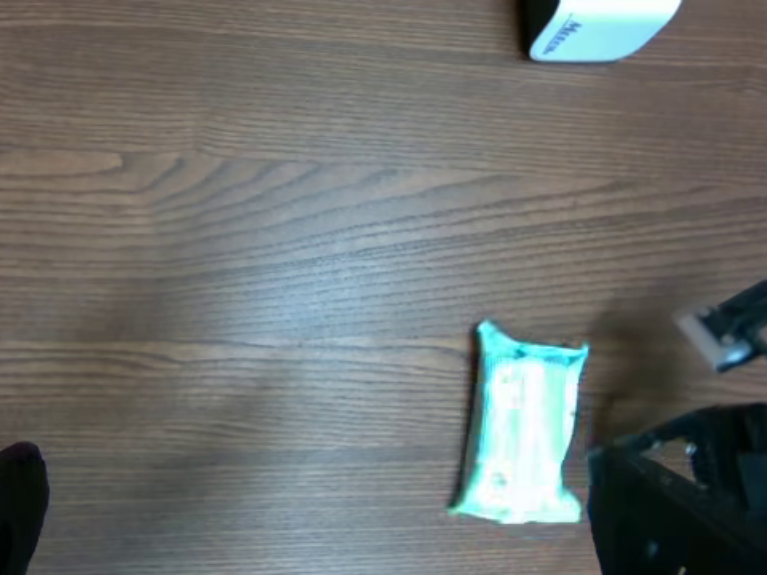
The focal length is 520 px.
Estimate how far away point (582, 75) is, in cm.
39.3
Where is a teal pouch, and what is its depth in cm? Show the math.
Pixel: (515, 492)
Endpoints: (513, 522), (541, 346)
Size in the image = √((541 - 513)² + (522 - 346)²) = 178 px
Actual size ≈ 12.2 cm
Distance = focal length × actual size / size in the image = 520 × 12.2 / 178 = 35.6 cm
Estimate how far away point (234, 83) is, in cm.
35.2
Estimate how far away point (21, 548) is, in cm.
8.6
